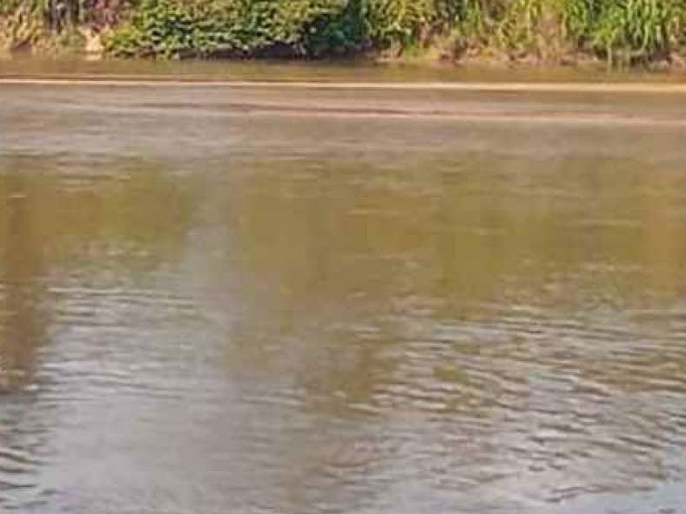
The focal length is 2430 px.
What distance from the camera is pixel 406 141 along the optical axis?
37.5 meters

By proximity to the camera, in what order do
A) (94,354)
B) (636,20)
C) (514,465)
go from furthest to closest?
(636,20), (94,354), (514,465)

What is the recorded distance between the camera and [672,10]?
59255 mm

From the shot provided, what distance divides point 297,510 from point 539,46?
47861 millimetres

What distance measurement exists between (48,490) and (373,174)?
18.7m

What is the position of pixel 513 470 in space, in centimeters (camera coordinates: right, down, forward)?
(102, 128, 1473)

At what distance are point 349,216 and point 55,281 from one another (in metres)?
6.10

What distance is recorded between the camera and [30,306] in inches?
813

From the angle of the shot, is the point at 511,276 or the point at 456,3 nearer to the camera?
the point at 511,276

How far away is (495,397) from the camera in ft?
56.0

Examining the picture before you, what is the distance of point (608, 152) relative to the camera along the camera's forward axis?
36123 mm

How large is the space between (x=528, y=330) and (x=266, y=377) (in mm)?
3146

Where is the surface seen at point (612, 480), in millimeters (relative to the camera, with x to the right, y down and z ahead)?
(1583, 1316, 14542)

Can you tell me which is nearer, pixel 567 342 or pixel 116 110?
pixel 567 342

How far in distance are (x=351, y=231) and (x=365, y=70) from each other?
33.2m

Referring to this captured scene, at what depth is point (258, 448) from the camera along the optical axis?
597 inches

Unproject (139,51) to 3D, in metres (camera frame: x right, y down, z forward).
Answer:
(-5.29, -5.36, 63.06)

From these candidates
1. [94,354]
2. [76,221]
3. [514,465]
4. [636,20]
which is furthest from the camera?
[636,20]

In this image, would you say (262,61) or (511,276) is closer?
(511,276)

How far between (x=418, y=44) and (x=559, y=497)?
48.7m

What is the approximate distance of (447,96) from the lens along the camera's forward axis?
48.9 metres

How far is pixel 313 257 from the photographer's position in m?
24.2

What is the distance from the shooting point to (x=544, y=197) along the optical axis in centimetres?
2987
